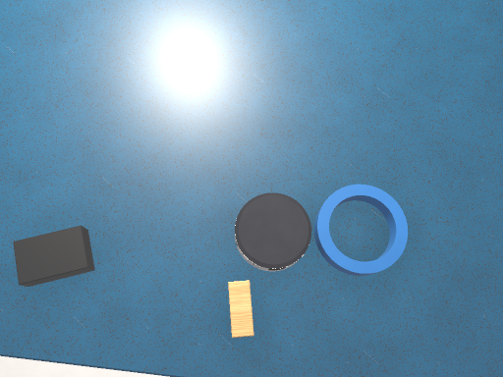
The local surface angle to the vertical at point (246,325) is 90°.
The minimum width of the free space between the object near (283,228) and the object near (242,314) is 2cm.
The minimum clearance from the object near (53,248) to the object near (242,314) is 15cm.
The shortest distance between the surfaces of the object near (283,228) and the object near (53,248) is 16cm.
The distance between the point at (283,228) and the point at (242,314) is 10cm.
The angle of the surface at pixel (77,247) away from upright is 90°.
